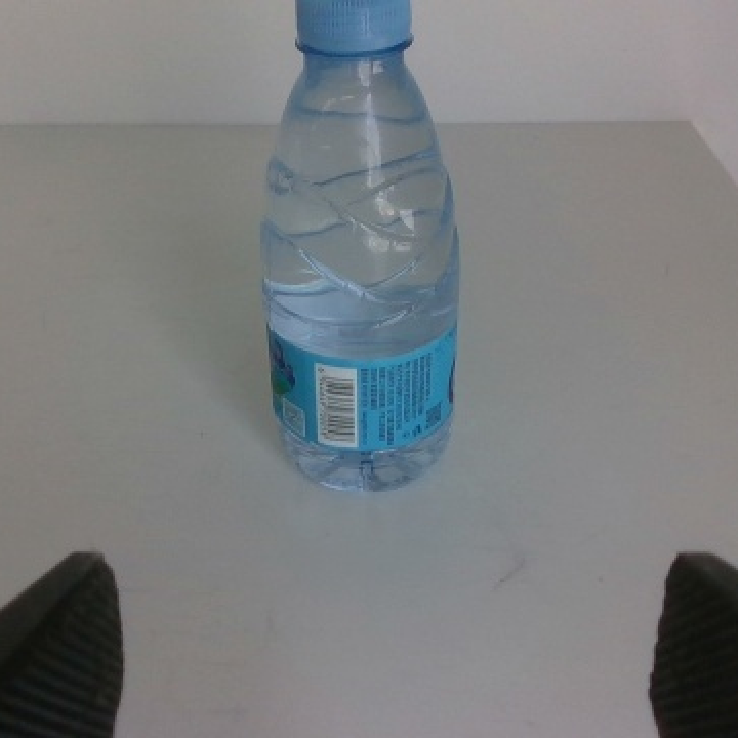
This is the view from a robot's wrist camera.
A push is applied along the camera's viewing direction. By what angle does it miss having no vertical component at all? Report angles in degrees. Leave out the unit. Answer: 35
